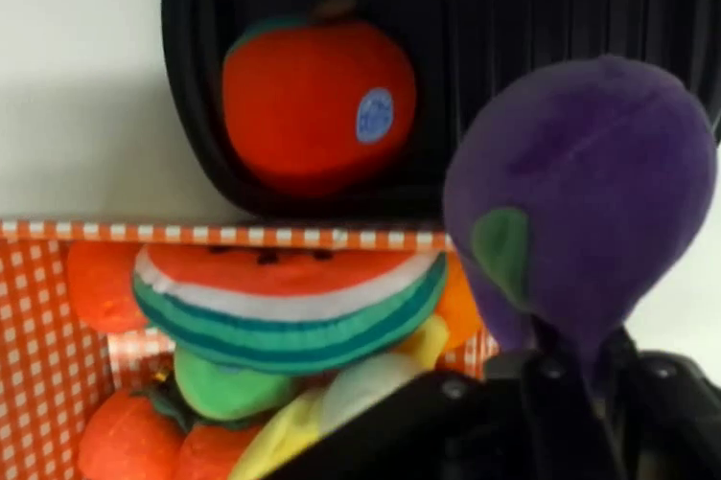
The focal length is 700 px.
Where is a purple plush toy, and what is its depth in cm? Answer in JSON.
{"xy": [580, 174], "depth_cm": 14.1}
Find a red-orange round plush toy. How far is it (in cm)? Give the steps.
Location: (316, 77)
Edge pixels: (223, 108), (414, 108)
Apparent size = 414 - 223 = 191 px
Real size ≈ 8.1 cm
Depth = focal length × real size / apparent size = 700 × 8.1 / 191 = 29.7 cm
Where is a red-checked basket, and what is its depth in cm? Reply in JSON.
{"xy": [34, 366], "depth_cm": 32.7}
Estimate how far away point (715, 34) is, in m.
0.306
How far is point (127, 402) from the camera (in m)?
0.358
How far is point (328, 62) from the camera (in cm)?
28.0
